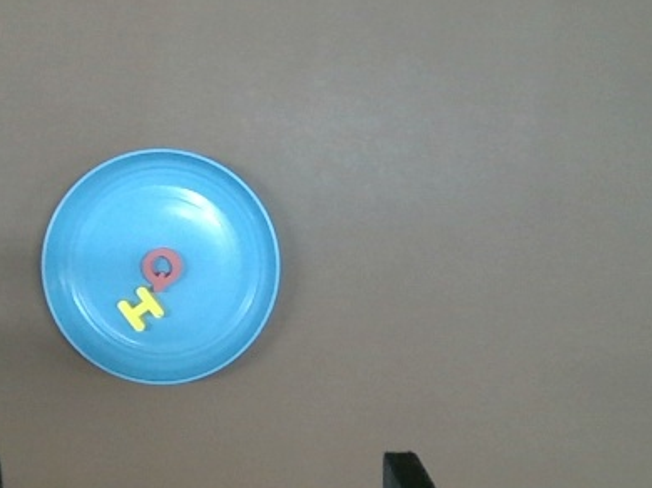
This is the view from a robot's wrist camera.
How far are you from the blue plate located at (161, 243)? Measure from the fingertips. 39.7 cm
